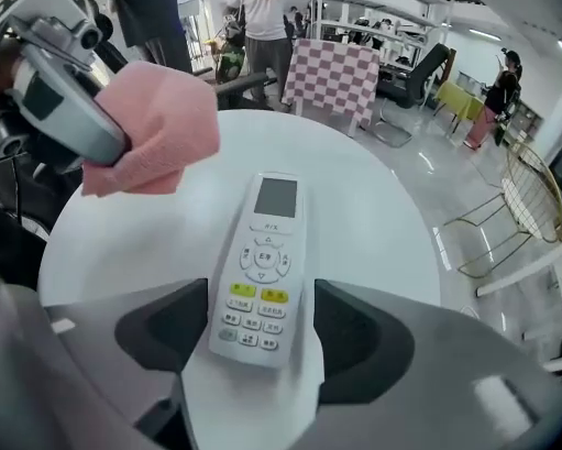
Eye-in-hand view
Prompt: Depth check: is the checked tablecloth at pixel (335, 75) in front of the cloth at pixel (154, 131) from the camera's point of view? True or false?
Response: false

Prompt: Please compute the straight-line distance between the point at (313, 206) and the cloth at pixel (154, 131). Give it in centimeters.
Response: The distance is about 14.5 cm.

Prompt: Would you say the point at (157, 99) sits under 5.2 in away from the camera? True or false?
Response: true

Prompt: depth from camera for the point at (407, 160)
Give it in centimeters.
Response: Around 123.2 cm.

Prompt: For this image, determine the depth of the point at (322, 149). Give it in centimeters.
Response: 20.8 cm, roughly.

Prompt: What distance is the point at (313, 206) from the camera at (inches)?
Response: Maybe 6.4 in.

